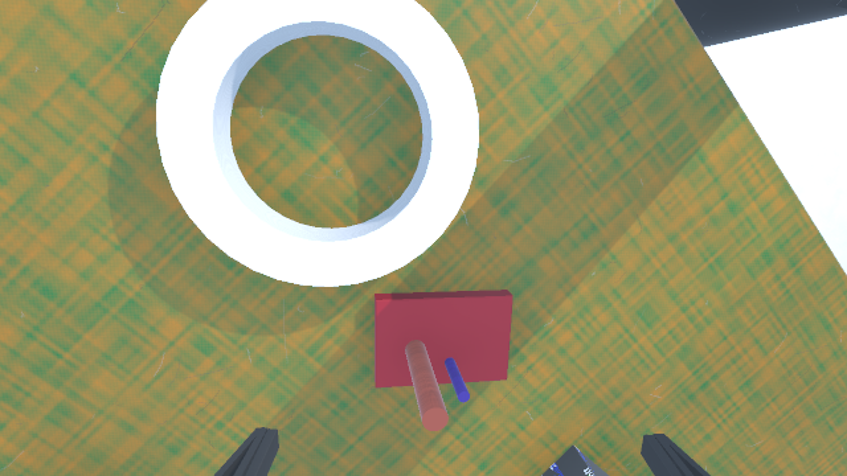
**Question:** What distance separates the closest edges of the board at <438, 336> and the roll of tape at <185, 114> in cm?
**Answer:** Around 1.5 cm

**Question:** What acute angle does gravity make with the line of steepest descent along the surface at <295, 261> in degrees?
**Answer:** Around 90°

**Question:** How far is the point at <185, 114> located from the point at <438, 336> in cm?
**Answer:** Around 13.1 cm

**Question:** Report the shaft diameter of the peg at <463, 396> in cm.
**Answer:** Around 0.5 cm

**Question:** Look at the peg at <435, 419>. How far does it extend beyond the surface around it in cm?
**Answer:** Around 5.1 cm

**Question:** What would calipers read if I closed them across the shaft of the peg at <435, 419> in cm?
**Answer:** Around 0.9 cm

